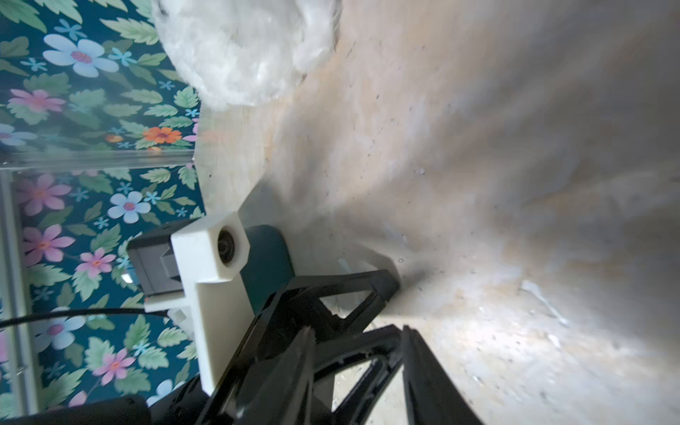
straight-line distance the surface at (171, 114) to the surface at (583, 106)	30.7 inches
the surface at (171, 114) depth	24.1 inches
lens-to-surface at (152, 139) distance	26.6 inches
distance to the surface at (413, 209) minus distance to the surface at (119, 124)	-17.0 inches
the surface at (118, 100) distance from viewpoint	20.5 inches
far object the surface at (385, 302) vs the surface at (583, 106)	the surface at (385, 302)
